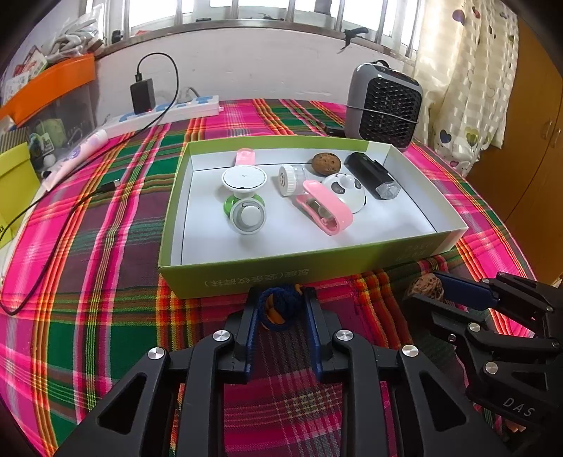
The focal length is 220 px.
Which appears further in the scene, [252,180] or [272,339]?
[252,180]

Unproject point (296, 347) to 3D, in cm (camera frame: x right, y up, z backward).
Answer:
(0.9, -6.1, -11.1)

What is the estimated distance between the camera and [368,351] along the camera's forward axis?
67 mm

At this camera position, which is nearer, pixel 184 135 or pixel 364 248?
pixel 364 248

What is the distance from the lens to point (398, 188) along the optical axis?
0.20m

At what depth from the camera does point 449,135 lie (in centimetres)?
51.2

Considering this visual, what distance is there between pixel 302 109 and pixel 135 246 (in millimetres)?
412

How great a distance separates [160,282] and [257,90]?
1.766ft

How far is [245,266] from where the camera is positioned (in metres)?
0.10

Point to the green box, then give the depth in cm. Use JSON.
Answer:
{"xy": [298, 277], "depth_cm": 12.5}

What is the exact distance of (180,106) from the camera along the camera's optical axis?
0.31 metres

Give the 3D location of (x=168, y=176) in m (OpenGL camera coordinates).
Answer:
(-0.121, 0.066, -0.202)

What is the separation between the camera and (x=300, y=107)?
0.41m

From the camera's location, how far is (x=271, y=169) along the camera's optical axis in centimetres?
21.6

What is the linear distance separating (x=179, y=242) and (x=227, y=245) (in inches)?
1.36

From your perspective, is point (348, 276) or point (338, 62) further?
point (338, 62)

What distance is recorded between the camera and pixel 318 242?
0.16 metres

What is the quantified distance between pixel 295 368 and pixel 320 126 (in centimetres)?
35.6

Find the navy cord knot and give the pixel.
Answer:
(278, 308)
